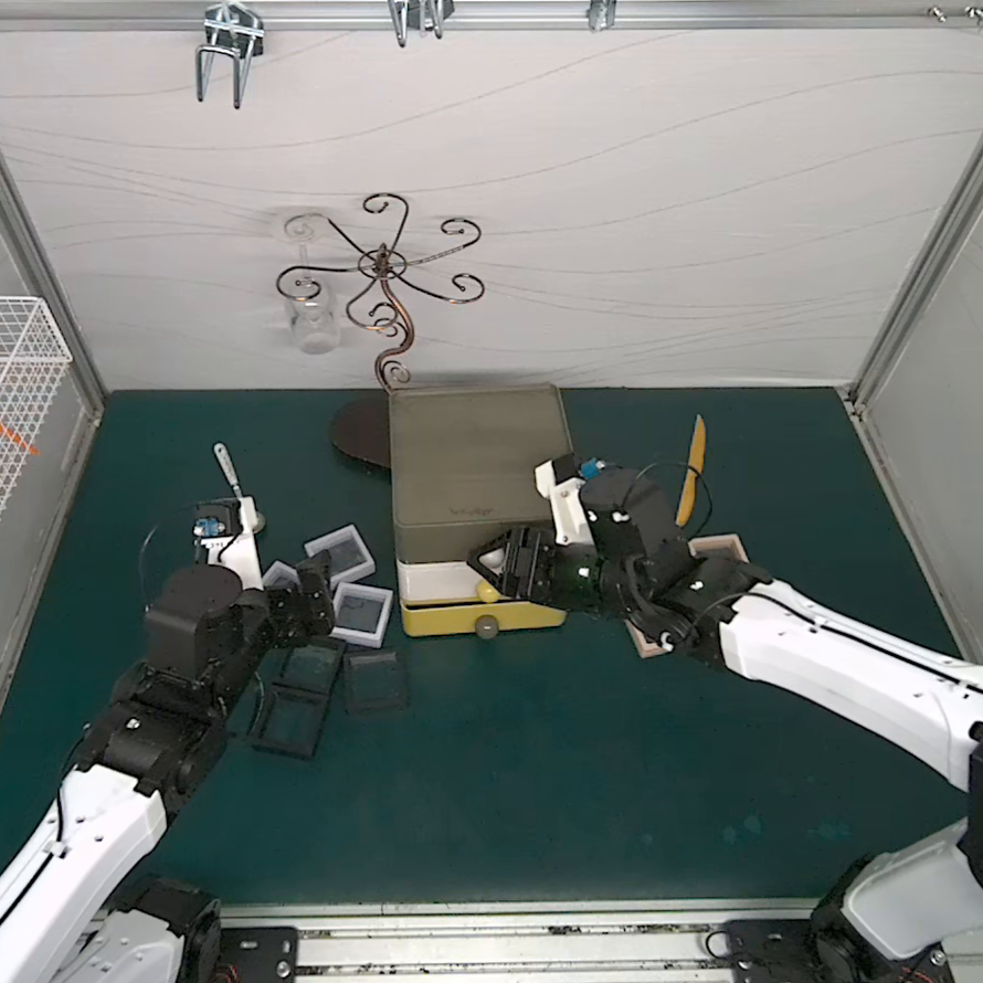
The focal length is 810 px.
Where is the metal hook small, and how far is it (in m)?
(601, 10), 0.793 m
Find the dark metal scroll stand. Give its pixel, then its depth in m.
(376, 306), 0.860 m
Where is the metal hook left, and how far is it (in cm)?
(239, 30), 80.1 cm
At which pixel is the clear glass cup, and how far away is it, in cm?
(316, 334), 105.5 cm
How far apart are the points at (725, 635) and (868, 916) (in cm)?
26.2
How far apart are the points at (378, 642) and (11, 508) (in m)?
0.429
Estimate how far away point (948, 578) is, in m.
1.083
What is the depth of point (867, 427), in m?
1.254
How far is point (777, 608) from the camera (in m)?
0.573
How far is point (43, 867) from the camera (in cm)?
48.3
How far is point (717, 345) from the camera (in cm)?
120.6
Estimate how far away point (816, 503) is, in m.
1.116
